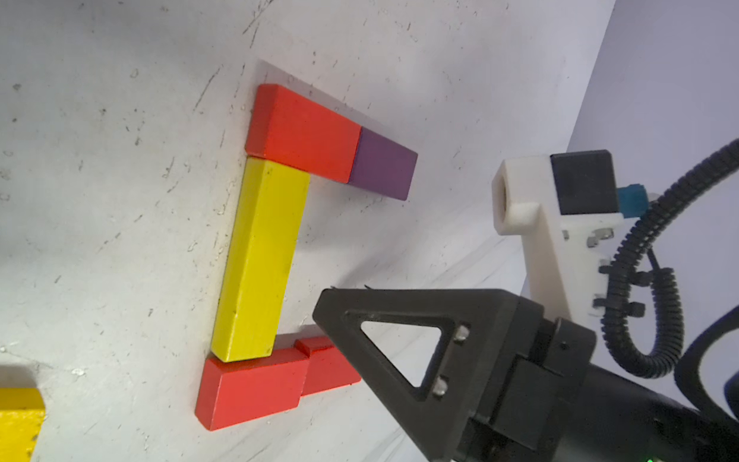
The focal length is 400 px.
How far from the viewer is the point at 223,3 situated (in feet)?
0.509

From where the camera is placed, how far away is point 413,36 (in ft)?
0.841

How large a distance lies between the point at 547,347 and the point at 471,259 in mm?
255

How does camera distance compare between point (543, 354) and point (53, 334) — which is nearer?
point (53, 334)

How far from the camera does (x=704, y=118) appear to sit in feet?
1.741

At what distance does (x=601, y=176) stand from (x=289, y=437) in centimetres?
22.1

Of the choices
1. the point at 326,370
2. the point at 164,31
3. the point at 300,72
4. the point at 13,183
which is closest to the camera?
the point at 13,183

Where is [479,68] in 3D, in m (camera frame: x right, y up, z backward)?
(0.078, 0.113, -0.329)

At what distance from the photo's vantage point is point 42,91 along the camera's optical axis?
113 millimetres

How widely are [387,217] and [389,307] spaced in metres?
0.111

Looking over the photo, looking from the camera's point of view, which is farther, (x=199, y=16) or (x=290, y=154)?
(x=290, y=154)

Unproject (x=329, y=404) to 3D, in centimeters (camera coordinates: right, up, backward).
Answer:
(-2.9, -11.7, -27.7)

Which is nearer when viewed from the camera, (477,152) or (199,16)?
(199,16)

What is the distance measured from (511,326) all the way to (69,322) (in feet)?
0.539

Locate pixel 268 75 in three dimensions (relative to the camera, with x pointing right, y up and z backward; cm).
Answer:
(-4.6, 6.4, -17.9)

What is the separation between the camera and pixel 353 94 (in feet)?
0.742

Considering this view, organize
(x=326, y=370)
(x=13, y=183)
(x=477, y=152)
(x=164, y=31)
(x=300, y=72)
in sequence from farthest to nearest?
(x=477, y=152), (x=326, y=370), (x=300, y=72), (x=164, y=31), (x=13, y=183)

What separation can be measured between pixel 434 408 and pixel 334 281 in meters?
0.110

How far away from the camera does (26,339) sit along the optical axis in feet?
0.392

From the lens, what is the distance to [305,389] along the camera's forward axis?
22.8 cm

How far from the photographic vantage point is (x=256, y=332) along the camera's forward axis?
0.613 ft

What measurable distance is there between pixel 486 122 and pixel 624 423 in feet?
0.811

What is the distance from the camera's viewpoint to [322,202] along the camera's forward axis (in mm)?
225
